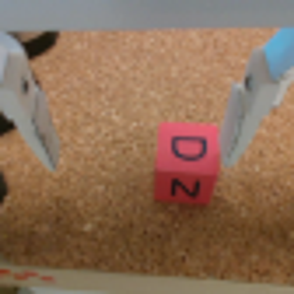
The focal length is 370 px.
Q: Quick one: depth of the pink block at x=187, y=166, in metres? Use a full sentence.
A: The pink block at x=187, y=166 has a depth from the camera of 0.20 m.
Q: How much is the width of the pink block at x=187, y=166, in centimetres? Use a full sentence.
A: The width of the pink block at x=187, y=166 is 3 cm.
